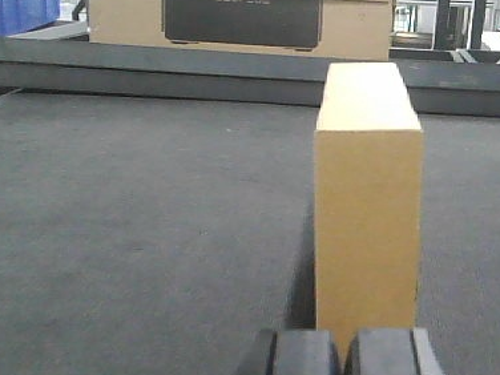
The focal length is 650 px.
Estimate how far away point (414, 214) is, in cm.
30.6
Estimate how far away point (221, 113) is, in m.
0.957
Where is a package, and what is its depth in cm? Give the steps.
Pixel: (369, 208)
Edges: (314, 210), (420, 210)
Size in pixels = 420 - 314 = 106 px
True size ≈ 5.0 cm
Depth = focal length × true size / size in pixels = 650 × 5.0 / 106 = 30.7 cm
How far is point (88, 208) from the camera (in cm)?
60.0
